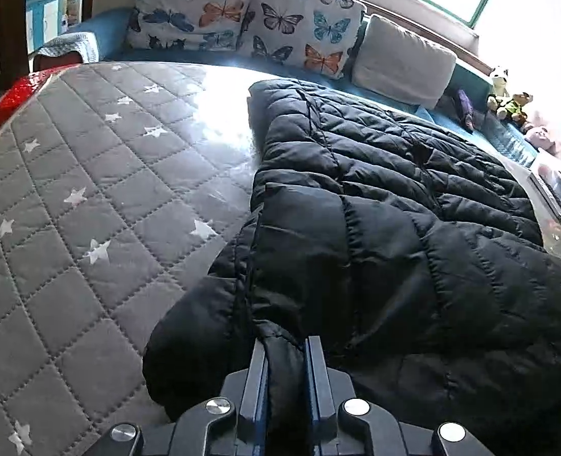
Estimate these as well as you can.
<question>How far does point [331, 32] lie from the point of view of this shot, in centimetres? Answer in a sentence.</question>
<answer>The distance from the camera to point [331, 32] is 183.1 centimetres.</answer>
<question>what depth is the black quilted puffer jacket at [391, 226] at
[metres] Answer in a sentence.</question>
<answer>The camera sees the black quilted puffer jacket at [391, 226] at a depth of 0.205 metres.</answer>
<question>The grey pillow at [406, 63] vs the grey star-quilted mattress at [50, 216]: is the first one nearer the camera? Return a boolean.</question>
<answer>False</answer>
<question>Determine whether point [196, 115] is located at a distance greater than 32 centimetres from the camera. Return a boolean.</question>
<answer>True</answer>
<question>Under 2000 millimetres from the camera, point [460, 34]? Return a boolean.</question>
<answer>False</answer>
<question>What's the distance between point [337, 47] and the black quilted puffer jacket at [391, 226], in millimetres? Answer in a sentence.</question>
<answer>The estimated distance from the black quilted puffer jacket at [391, 226] to point [337, 47] is 2137 millimetres.</answer>
